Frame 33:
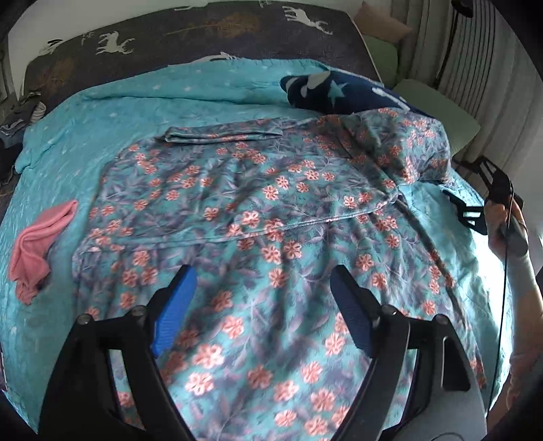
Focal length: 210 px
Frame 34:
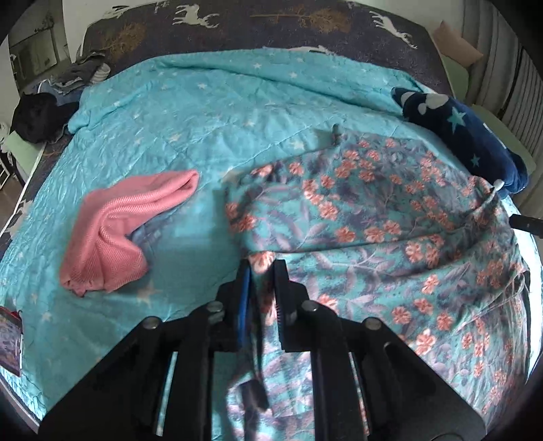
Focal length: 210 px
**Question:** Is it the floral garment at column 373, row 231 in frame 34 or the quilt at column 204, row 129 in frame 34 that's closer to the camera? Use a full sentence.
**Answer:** Of the quilt at column 204, row 129 in frame 34 and the floral garment at column 373, row 231 in frame 34, the one nearer the lens is the floral garment.

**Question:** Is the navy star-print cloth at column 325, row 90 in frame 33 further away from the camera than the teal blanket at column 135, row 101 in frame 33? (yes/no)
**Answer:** No.

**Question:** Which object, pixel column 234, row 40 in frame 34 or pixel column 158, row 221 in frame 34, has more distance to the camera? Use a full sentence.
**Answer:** Of the pair pixel column 234, row 40 in frame 34 and pixel column 158, row 221 in frame 34, the one farther out is pixel column 234, row 40 in frame 34.

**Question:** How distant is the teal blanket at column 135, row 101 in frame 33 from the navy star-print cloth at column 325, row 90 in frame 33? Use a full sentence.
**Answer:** The distance from the navy star-print cloth at column 325, row 90 in frame 33 to the teal blanket at column 135, row 101 in frame 33 is 57.5 centimetres.

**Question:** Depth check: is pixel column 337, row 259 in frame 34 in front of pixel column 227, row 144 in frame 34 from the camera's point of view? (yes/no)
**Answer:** Yes.

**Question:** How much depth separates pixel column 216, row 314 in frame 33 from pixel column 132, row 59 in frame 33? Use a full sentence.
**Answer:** Relative to pixel column 216, row 314 in frame 33, pixel column 132, row 59 in frame 33 is further back by 43.0 centimetres.

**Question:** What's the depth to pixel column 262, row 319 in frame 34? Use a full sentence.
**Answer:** The distance between the camera and pixel column 262, row 319 in frame 34 comes out to 10.9 centimetres.

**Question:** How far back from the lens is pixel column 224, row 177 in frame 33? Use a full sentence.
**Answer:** From where the picture was taken, pixel column 224, row 177 in frame 33 is about 25.1 centimetres away.

